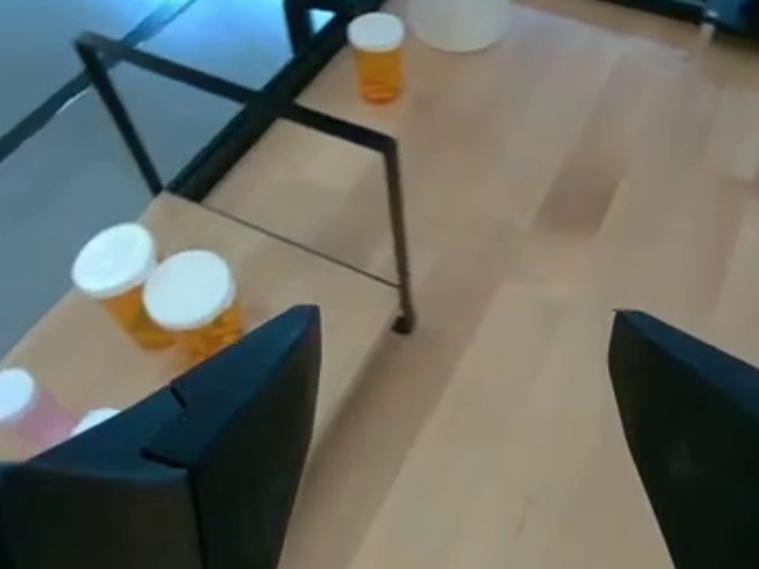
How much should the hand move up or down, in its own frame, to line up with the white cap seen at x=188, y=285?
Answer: down by 9.2 centimetres
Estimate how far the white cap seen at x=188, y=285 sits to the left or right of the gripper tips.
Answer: left by 12.6 centimetres
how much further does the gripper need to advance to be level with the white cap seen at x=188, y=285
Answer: 22.1 centimetres
